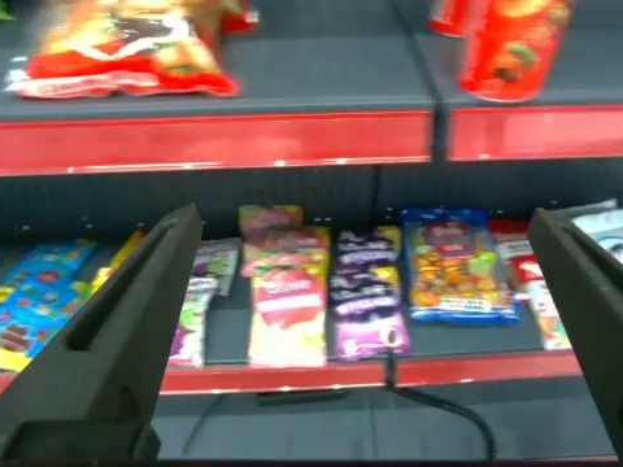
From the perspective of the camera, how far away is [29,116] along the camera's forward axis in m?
0.340

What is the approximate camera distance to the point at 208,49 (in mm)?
349

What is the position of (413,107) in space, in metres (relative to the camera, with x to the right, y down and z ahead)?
(0.078, -0.097, 0.326)

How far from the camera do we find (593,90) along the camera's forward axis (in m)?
0.326

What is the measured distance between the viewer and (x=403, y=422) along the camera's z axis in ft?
3.025

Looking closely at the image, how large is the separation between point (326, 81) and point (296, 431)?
30.94 inches

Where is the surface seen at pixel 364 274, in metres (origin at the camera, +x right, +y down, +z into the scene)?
(0.088, 0.068, 0.708)

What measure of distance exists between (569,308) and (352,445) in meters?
0.906

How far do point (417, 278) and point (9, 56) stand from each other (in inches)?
22.57

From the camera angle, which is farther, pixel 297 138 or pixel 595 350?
pixel 297 138

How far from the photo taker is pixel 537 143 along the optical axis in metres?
0.326

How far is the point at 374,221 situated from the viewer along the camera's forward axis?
0.806 meters

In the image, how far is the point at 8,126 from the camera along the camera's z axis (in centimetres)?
33.8

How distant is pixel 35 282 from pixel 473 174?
76.1cm

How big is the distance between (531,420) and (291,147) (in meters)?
0.905

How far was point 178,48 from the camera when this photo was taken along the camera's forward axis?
34.0 cm

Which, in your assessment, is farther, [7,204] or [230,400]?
[230,400]

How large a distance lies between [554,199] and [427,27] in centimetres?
50.7

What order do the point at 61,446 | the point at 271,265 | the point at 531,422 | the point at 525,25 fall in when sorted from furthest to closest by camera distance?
the point at 531,422
the point at 271,265
the point at 525,25
the point at 61,446

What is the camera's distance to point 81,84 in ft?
1.156

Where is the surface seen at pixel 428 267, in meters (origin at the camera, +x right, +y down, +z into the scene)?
(0.191, 0.056, 0.685)

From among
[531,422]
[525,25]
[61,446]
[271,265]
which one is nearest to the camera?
[61,446]

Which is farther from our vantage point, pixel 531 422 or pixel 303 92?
pixel 531 422
